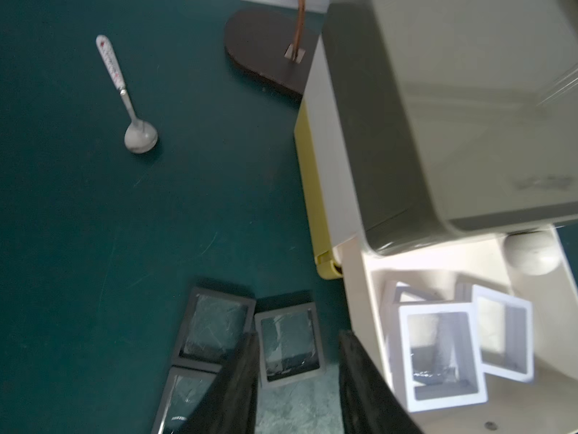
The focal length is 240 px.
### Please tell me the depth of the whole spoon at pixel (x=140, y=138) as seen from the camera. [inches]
Around 11.7 inches.

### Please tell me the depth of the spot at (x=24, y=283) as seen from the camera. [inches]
Around 10.2 inches.

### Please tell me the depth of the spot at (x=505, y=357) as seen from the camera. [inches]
Around 8.9 inches.

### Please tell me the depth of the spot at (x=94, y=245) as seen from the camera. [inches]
Around 10.8 inches.

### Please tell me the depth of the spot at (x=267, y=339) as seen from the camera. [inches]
Around 10.7 inches.

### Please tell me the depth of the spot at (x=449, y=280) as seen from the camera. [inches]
Around 9.0 inches.

